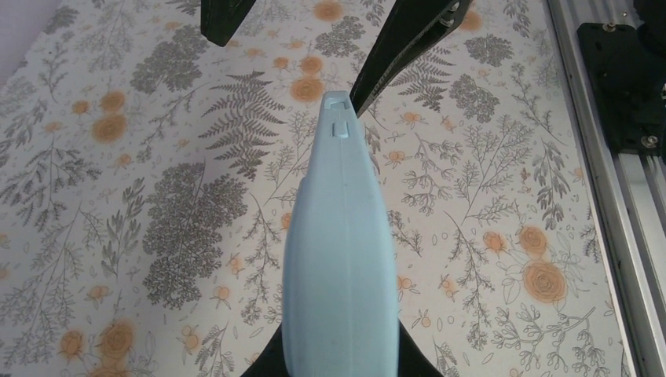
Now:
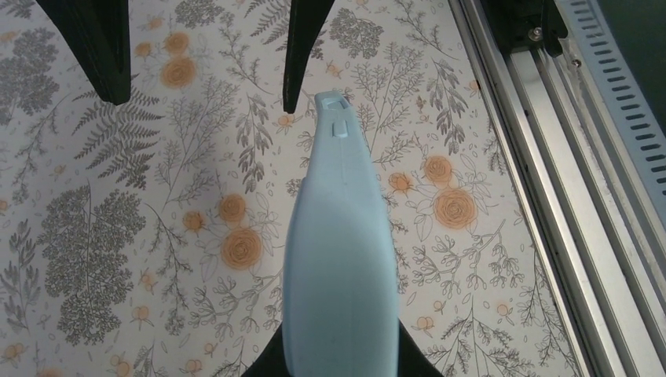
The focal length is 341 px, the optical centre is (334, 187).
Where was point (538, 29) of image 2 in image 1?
[652, 138]
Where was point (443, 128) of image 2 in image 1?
[543, 203]
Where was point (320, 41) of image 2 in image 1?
[440, 96]
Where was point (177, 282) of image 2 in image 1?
[263, 274]
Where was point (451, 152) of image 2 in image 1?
[548, 228]
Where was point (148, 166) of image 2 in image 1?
[261, 162]
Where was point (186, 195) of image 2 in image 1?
[290, 196]
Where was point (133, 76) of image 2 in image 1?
[267, 82]
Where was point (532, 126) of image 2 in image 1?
[633, 224]
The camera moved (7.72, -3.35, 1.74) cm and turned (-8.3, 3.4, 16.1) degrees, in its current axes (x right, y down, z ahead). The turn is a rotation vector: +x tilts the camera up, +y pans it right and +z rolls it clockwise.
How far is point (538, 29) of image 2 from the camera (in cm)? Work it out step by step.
Match in image 1: (652, 138)
Lens distortion: small
Without the rotation = (652, 138) rotated by (8.3, -3.4, -16.1) degrees = (598, 6)
Parallax in x = 598 − 538 = 60 px
Pixels from centre = 598 − 334 = 264 px
Depth = (focal length × move right − pixels from centre × move ahead) ÷ parallax = (341 × 7.72 − 264 × 1.74) ÷ 60 = (2632.52 − 459.36) ÷ 60 = 2173.16 ÷ 60 = 36.2 cm
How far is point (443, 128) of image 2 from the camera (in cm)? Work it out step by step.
Match in image 1: (543, 203)
Lens distortion: small
Without the rotation = (543, 203) rotated by (8.3, -3.4, -16.1) degrees = (509, 99)
Parallax in x = 509 − 443 = 66 px
Pixels from centre = 509 − 334 = 175 px
Depth = (focal length × move right − pixels from centre × move ahead) ÷ parallax = (341 × 7.72 − 175 × 1.74) ÷ 66 = (2632.52 − 304.5) ÷ 66 = 2328.02 ÷ 66 = 35.3 cm
